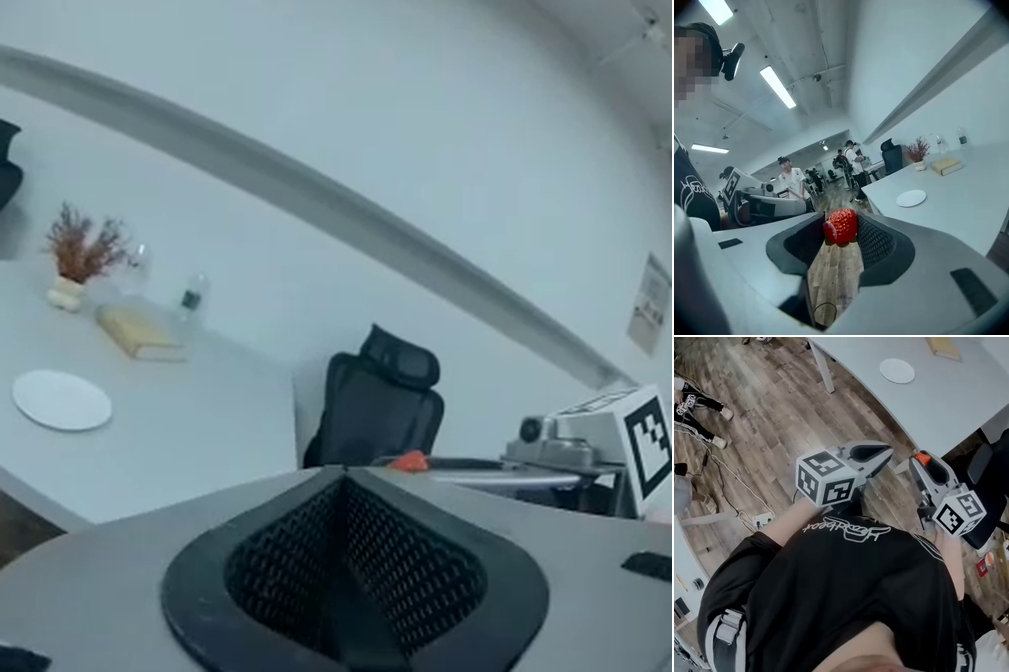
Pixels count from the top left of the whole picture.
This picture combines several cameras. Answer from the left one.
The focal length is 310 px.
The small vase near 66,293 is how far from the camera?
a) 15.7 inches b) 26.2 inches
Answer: b)
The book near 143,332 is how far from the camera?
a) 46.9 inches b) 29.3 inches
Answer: b)
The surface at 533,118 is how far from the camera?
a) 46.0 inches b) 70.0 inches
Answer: a)
